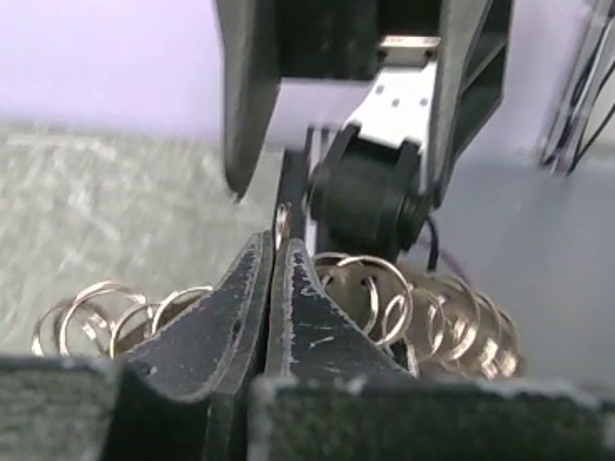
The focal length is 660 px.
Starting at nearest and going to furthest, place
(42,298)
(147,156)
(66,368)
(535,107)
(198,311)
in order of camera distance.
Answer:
(66,368), (198,311), (42,298), (147,156), (535,107)

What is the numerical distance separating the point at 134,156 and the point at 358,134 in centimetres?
33.3

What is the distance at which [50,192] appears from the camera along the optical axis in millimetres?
653

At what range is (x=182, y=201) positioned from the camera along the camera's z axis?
0.665 meters

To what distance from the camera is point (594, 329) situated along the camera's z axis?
0.566 meters

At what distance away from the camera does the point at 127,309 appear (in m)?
0.535

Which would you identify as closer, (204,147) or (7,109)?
(204,147)

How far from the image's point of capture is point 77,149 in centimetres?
72.0

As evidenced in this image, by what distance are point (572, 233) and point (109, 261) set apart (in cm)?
46.0

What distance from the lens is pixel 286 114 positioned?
0.802m

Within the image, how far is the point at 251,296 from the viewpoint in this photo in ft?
0.353

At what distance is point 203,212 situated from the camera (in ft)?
2.139

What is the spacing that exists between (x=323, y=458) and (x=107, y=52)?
79.3 centimetres

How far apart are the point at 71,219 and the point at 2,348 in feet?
0.530

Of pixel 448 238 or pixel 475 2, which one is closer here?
pixel 475 2

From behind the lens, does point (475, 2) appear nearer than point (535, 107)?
Yes

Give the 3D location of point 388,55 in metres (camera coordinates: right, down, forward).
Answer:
(0.032, -0.069, 0.255)

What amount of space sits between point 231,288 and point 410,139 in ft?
1.252

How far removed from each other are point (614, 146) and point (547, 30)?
19.8cm

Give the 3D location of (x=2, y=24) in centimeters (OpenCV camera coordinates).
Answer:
(-35.6, -24.0, 74.0)

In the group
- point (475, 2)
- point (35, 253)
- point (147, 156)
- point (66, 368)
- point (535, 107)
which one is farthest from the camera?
point (535, 107)

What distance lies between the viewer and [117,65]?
2.512 feet

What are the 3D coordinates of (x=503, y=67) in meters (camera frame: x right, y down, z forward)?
(0.072, -0.060, 0.237)
